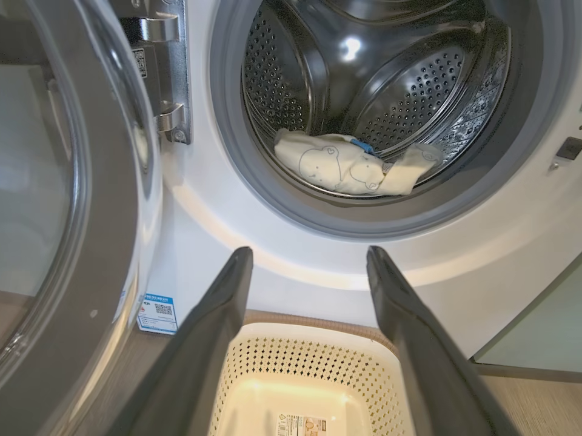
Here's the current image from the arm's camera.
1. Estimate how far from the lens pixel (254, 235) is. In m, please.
about 0.386m
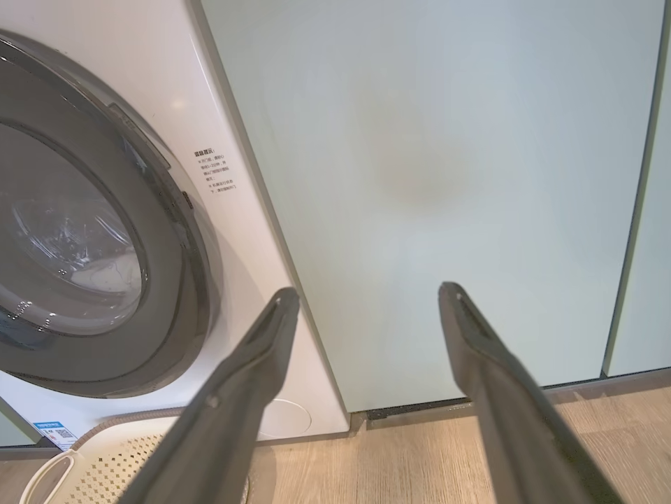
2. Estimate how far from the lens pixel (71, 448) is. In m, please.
about 0.580m
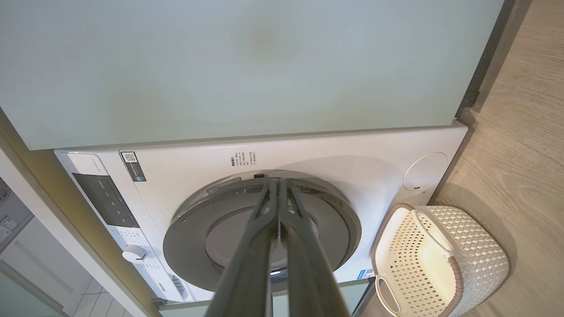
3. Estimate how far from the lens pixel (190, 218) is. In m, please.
about 0.426m
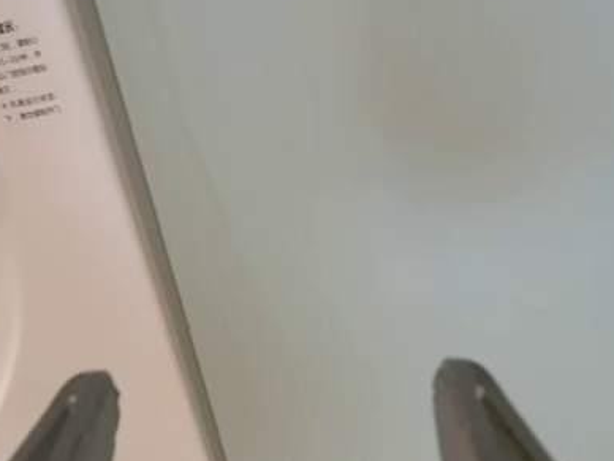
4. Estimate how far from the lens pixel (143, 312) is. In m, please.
about 0.432m
